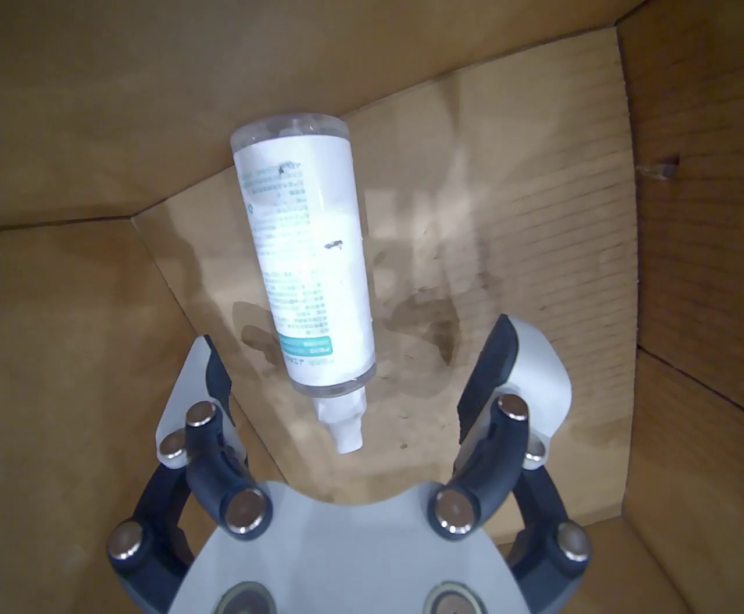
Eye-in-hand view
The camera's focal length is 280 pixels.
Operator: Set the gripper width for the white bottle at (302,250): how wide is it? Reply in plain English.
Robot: The width of the white bottle at (302,250) is 4.0 centimetres.
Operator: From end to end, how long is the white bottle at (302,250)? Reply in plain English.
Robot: End to end, the white bottle at (302,250) spans about 14.0 centimetres.
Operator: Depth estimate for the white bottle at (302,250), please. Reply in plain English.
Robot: Measured from the camera, the white bottle at (302,250) is 9.8 centimetres away.
